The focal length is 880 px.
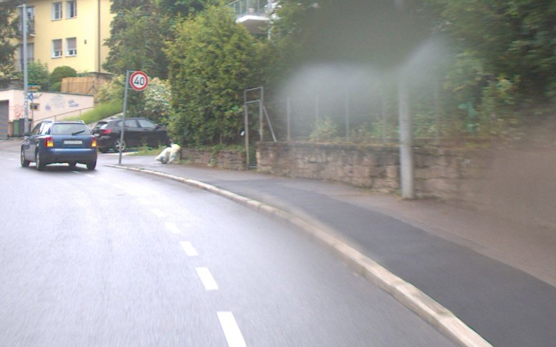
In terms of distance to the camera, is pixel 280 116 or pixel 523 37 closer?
pixel 523 37

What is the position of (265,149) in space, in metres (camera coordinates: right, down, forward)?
(-0.33, -0.60, 22.72)

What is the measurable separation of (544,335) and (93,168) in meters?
22.0

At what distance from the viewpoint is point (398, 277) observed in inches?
311

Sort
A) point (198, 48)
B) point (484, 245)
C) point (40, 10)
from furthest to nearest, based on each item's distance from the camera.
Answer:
point (40, 10) > point (198, 48) > point (484, 245)

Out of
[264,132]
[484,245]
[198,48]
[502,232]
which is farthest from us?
[198,48]

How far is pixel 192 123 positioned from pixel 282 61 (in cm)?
458

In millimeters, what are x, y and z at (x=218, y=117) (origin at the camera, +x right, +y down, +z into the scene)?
(-1750, -1568, 25923)

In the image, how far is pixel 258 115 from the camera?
2470 cm

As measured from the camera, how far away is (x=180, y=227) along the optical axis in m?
12.4

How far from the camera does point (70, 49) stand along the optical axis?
223 feet

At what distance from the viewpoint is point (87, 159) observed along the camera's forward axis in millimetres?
25324

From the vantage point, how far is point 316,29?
100ft

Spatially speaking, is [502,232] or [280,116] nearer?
[502,232]

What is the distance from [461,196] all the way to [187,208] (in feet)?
15.5

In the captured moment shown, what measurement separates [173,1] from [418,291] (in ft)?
201

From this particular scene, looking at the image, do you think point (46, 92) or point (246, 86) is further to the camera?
point (46, 92)

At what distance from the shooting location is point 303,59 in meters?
25.2

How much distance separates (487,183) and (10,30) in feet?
198

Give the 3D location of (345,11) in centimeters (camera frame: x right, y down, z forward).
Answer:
(190, -436, 2455)

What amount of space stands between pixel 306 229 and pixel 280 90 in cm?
1412

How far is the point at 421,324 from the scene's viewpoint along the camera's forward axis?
21.7 ft

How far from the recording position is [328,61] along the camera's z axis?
2534 cm
